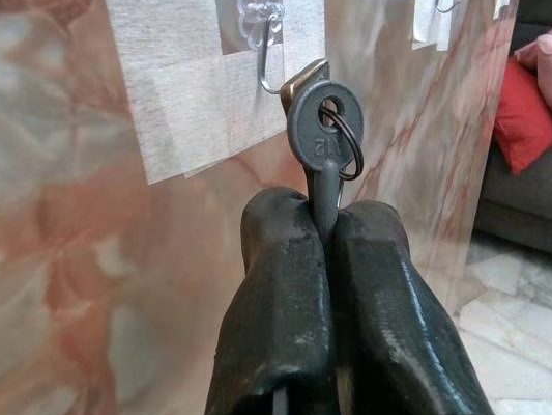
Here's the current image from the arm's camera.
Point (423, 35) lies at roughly 0.280 m from the camera.
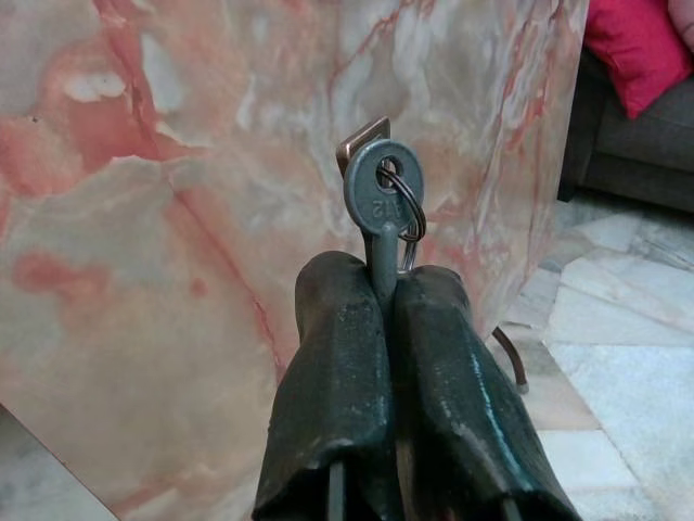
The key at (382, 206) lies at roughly 0.086 m from the camera.
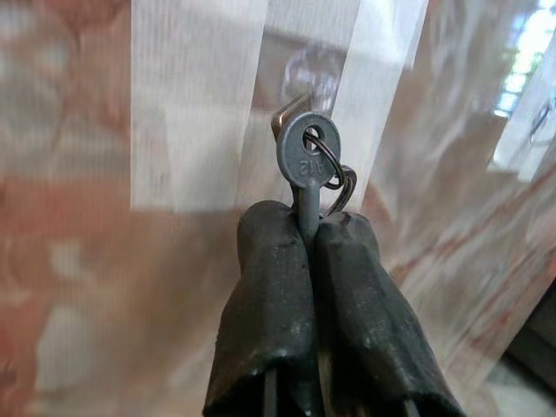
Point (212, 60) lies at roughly 0.093 m from the camera.
